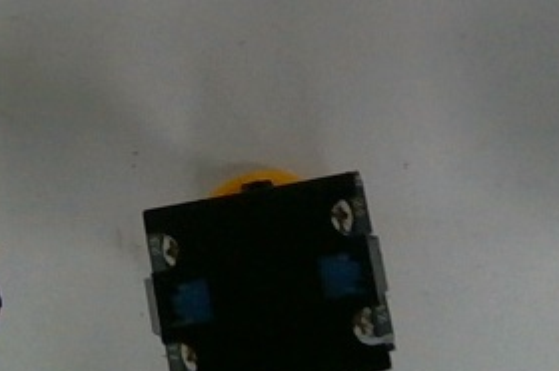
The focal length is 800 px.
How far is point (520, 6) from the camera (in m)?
0.196
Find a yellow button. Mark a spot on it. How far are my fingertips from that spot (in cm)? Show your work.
Where the fingertips would meet: at (304, 258), depth ≈ 10.2 cm
Yellow button: at (268, 286), depth ≈ 11.8 cm
Forward = object depth - fingertip depth = 11.8 - 10.2 = 1.6 cm
Right of the fingertips ≈ -0.4 cm
Down from the fingertips ≈ 0.8 cm
Straight-line distance = √(forward² + right² + down²) = √(1.6² + (-0.4)² + 0.8²) = 1.8 cm
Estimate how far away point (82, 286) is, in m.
0.190
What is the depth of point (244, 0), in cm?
19.8
